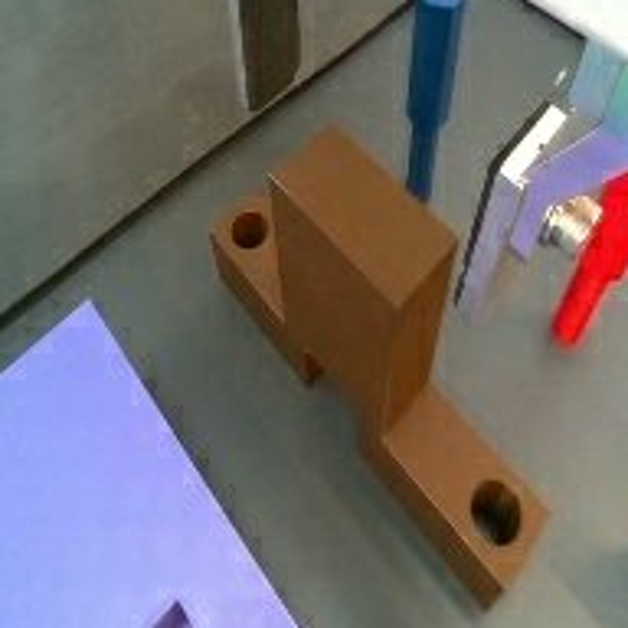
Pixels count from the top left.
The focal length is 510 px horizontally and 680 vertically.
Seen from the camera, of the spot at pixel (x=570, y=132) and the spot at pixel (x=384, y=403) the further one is the spot at pixel (x=384, y=403).
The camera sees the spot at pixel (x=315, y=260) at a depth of 17.8 centimetres.
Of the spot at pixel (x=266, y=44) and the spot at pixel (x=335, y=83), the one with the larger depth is the spot at pixel (x=335, y=83).
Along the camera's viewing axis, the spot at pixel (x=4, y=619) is 16.3 centimetres out.
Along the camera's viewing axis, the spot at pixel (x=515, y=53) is 36.1 centimetres out.
